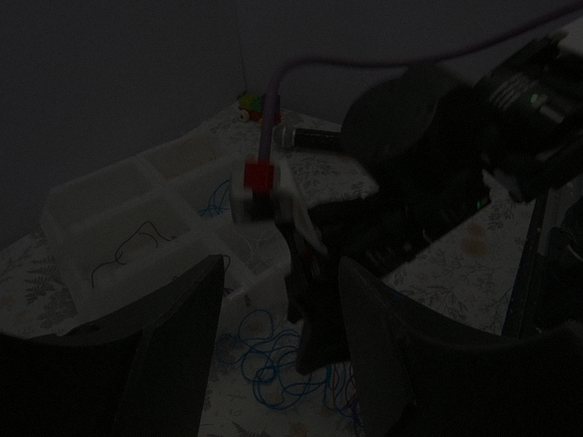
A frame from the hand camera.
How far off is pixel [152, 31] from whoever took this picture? roughly 68.8 centimeters
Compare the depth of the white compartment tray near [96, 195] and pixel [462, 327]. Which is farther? the white compartment tray near [96, 195]
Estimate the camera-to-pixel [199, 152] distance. roughly 68.3 centimeters
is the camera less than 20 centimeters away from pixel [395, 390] yes
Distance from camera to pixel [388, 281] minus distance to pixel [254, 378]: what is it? roughly 9.3 centimeters
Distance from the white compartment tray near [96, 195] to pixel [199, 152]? roughly 19.7 centimeters
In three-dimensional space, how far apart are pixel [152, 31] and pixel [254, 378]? roughly 65.5 centimeters
